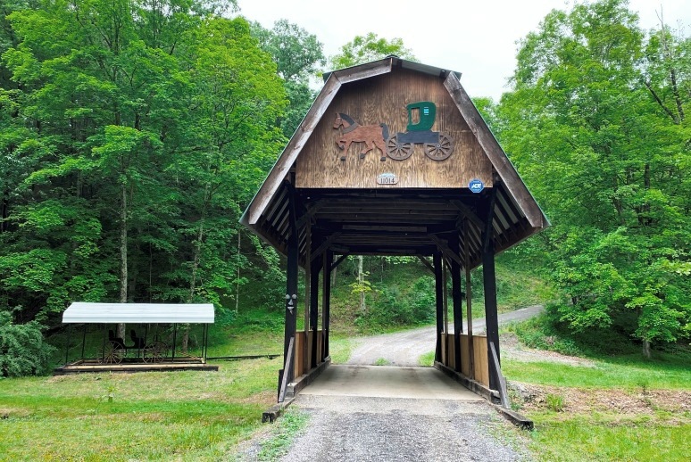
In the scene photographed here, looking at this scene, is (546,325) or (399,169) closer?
(399,169)

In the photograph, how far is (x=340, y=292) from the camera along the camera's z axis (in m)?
30.2

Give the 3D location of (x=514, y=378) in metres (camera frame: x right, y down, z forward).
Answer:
(4.28, 3.74, 11.77)

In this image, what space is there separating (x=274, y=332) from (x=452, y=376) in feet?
47.2

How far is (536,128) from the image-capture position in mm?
19281

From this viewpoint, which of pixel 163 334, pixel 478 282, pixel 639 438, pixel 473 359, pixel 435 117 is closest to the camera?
pixel 639 438

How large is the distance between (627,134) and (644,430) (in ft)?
47.3

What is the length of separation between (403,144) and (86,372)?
13.2 meters

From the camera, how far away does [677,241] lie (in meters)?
16.5

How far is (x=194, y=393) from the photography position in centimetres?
1079

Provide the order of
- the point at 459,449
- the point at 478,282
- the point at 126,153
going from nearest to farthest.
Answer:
the point at 459,449 < the point at 126,153 < the point at 478,282

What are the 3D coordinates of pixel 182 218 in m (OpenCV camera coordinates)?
(-7.97, -0.59, 22.75)

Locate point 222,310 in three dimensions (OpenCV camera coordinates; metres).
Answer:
(-5.13, 3.34, 19.45)

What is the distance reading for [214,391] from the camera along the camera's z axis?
11.0 m

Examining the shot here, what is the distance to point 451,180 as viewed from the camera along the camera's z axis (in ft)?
25.2

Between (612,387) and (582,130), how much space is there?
1068cm

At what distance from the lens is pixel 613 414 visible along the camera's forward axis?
8.09 metres

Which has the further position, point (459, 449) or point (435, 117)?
point (435, 117)

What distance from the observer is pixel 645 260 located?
16391 mm

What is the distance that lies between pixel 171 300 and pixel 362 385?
16996 millimetres

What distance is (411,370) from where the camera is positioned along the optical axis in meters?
13.4

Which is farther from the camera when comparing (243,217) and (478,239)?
(478,239)

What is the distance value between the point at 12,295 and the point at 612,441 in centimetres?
2271
